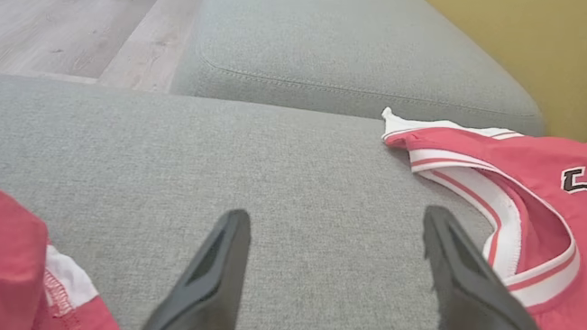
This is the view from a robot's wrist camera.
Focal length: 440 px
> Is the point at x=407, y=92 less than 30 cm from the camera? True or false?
False.
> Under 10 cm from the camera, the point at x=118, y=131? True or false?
False.
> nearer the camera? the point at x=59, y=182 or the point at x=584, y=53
The point at x=59, y=182.
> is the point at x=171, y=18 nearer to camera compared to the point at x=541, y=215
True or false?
False.
